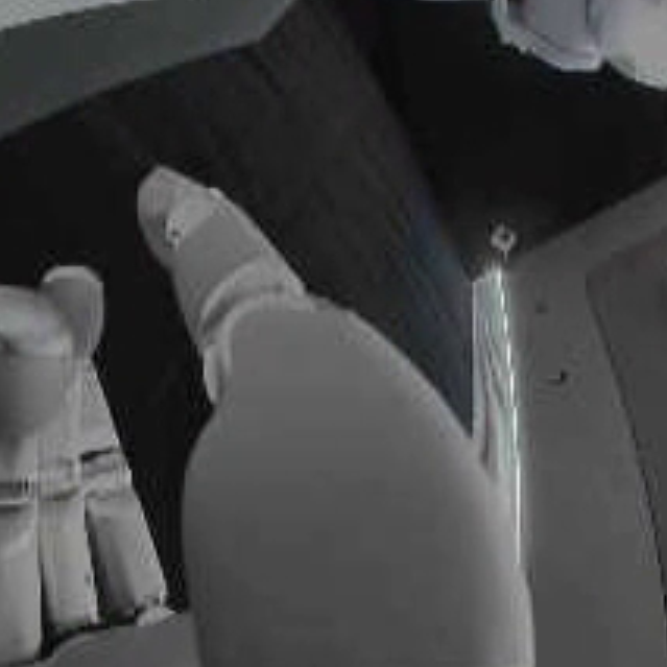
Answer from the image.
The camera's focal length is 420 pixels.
What's the distance to the surface at 1,48 from the camera position?
0.18 m
Distance of the surface at 57,39 from the lens?
0.24 m
Camera-to-surface at 439,101 range?
2.84 m
camera to the surface at 480,151 distance pls
2.95 m
At what distance from the camera does the surface at 430,151 appear?
2.98 m
Determine whether the surface at 471,136 is positioned at a distance of less than 4.1 m from the camera. Return a boolean.
true
Give me the range from the camera to the surface at 486,227.
3.17 m
Distance, the surface at 471,136 to the surface at 480,151?
0.11 m
